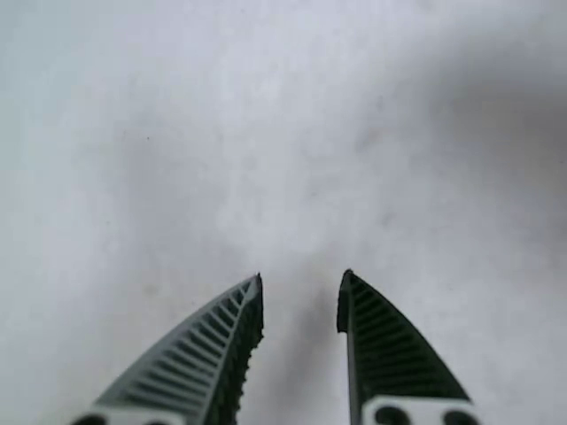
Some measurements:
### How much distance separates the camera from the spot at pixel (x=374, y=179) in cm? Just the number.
14.3

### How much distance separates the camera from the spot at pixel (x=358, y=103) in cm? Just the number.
15.0

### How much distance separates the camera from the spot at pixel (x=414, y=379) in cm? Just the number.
8.4

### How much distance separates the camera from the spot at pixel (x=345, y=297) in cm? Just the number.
11.7

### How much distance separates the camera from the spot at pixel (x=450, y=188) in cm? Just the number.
13.5

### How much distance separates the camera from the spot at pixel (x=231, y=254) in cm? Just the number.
15.2

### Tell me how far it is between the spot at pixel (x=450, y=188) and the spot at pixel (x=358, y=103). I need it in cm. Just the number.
4.6

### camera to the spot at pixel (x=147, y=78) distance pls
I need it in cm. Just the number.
17.7

